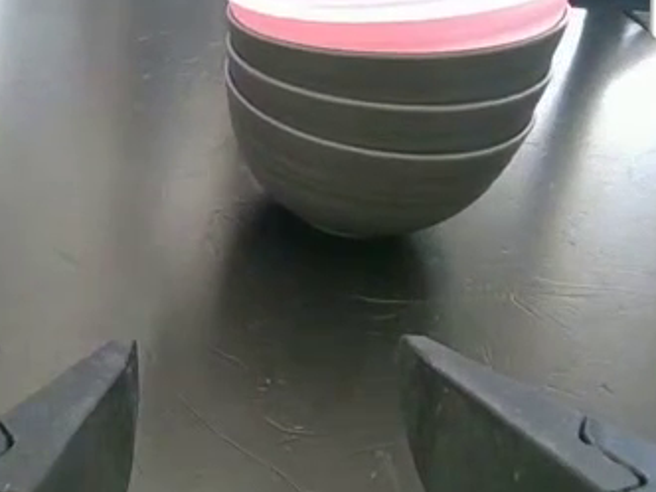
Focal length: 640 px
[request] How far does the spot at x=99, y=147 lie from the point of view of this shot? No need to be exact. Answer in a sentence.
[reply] The camera sees the spot at x=99, y=147 at a depth of 38 centimeters.
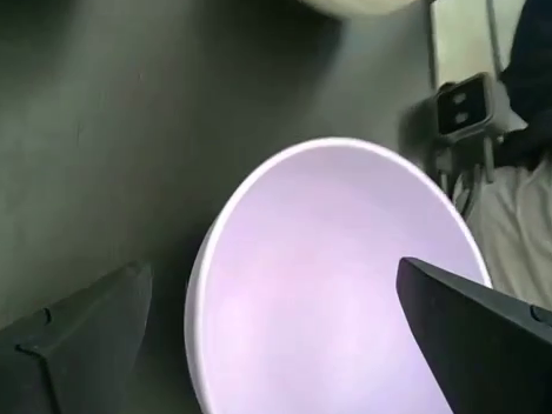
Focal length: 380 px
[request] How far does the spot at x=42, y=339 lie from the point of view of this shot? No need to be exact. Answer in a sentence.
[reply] The camera sees the spot at x=42, y=339 at a depth of 6 centimeters.
